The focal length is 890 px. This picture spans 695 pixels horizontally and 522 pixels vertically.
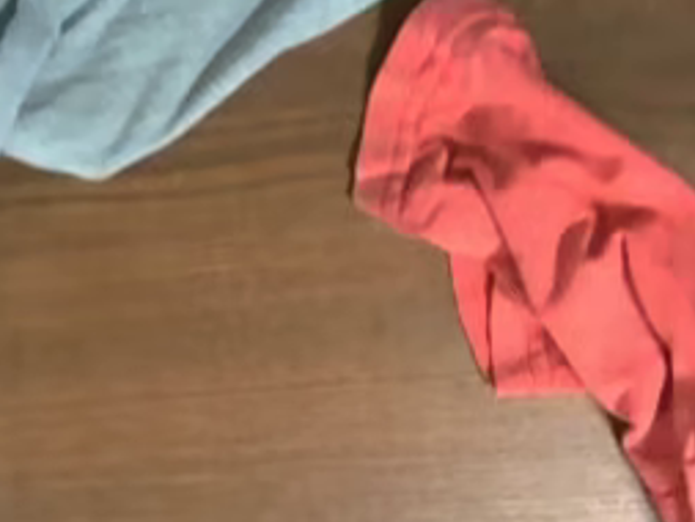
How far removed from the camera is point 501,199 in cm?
30.0

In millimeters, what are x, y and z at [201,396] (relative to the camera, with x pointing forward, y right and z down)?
(320, -53, 50)

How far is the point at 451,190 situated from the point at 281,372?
0.282ft

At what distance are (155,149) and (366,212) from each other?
0.077 metres

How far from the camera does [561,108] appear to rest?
0.296m

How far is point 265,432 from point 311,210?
0.269 feet

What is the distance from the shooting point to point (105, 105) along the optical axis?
29.9 cm

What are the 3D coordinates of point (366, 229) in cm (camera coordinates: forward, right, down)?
(32.1, 0.5, -1.1)

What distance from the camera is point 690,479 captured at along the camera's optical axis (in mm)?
303

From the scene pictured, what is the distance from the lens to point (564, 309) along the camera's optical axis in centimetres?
30.0

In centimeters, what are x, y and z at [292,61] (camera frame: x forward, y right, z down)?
(31.7, -2.0, -6.9)

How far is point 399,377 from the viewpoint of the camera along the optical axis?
32.4cm

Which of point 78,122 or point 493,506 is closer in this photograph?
point 78,122

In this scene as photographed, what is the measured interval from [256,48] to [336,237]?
0.070 meters

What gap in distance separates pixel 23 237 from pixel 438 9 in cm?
16.3

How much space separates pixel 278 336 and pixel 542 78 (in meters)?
0.121

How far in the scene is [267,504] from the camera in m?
0.323

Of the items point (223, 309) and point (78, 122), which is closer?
point (78, 122)

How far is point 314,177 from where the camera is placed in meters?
0.319

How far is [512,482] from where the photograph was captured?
1.079 feet
